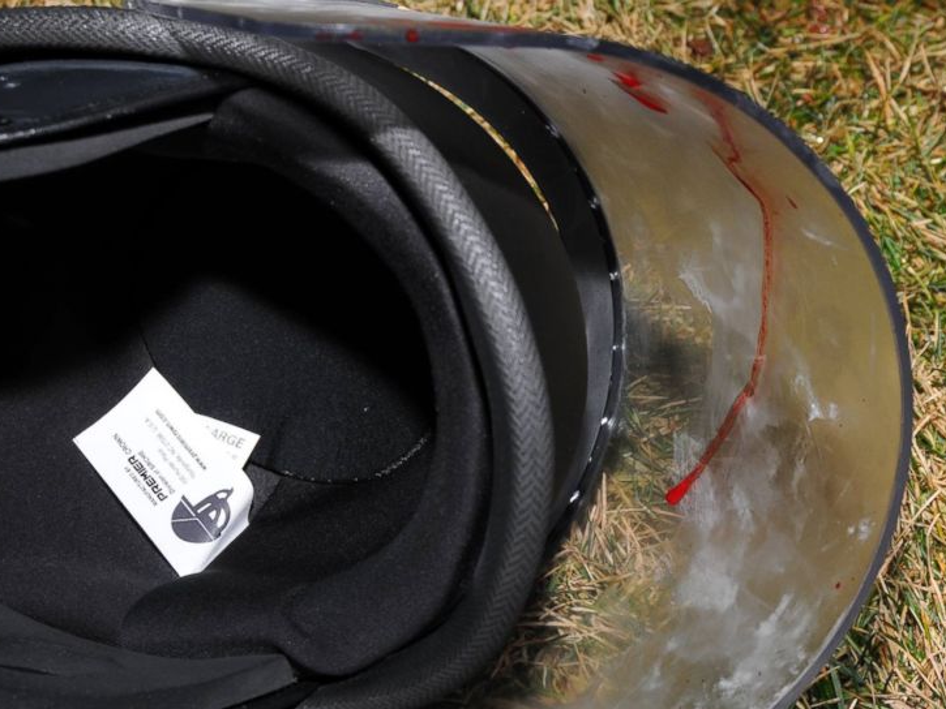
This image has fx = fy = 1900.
For the white care label at (174, 472) versus the point at (842, 48), closer to the camera is the white care label at (174, 472).
The depth of the point at (135, 310) is 705 mm.
Comparing how far the point at (898, 177) and the point at (663, 237) are from the camera, the nearer is the point at (663, 237).
The distance of the white care label at (174, 472) from the point at (898, 177) is about 338 mm.
Between the point at (842, 48) and the point at (663, 237), the distance is 228 mm.
